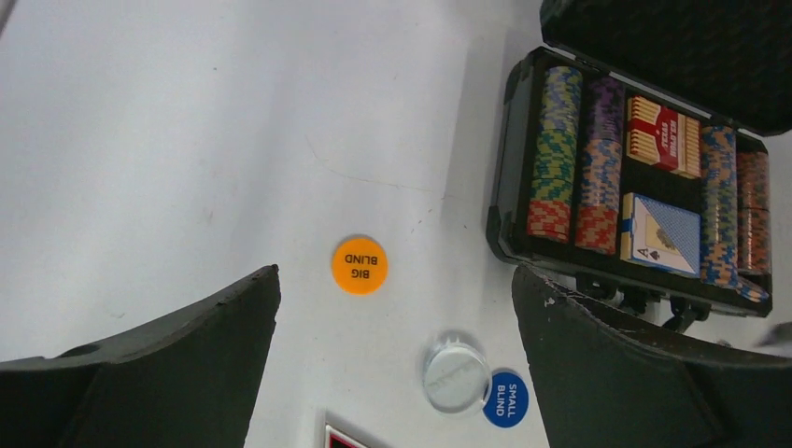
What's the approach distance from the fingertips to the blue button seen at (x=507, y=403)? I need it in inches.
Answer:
~1.2 inches
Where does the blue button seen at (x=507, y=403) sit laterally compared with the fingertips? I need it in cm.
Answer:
10.2 centimeters right
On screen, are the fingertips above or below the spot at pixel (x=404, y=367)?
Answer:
above
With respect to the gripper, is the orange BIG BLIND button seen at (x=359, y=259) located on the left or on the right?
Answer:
left
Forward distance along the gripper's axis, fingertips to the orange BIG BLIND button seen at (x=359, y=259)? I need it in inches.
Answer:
~4.7 inches
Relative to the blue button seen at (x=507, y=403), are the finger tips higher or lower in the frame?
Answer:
higher
